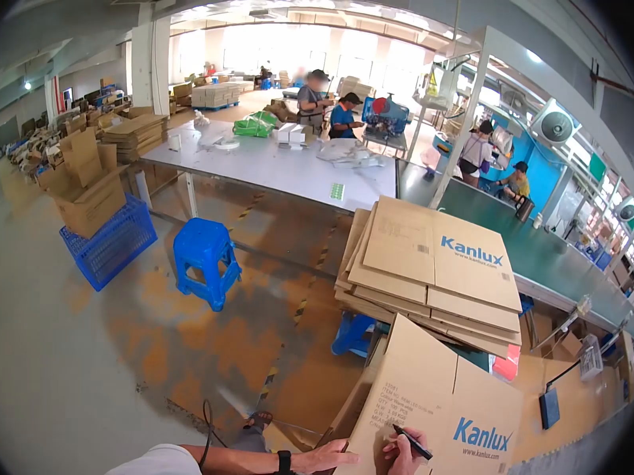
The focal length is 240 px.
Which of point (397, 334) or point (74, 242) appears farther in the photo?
point (74, 242)

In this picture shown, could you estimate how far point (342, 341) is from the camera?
56.39 inches

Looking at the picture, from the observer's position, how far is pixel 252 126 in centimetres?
210.6

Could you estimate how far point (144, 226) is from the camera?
5.853ft

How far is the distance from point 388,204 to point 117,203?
1982 mm

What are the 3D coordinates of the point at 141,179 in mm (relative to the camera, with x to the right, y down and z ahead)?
(-1731, -598, 1916)

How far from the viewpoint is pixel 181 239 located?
132.1 cm

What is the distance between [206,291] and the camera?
144.0 cm

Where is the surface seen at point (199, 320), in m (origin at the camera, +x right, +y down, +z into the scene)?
(-0.806, 0.578, 1.475)

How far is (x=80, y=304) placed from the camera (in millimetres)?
1157

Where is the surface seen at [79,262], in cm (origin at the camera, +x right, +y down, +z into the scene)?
(-188.5, 19.1, 123.6)

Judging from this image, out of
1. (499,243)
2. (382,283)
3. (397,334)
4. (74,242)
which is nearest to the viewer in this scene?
(397,334)

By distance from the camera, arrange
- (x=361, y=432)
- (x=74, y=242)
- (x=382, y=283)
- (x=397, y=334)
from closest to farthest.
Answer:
(x=361, y=432)
(x=397, y=334)
(x=382, y=283)
(x=74, y=242)

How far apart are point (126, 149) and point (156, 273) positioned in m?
1.049

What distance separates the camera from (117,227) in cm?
153.4

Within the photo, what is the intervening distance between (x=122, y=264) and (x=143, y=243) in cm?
28.7

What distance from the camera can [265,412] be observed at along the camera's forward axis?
3.660 ft

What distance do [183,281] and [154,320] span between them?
0.376 meters

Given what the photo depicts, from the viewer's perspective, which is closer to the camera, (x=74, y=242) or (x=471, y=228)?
(x=471, y=228)

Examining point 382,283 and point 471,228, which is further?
point 471,228

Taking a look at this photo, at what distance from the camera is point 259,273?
74.38 inches

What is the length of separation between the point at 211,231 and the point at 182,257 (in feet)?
0.841

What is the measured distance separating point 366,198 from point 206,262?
110.6cm
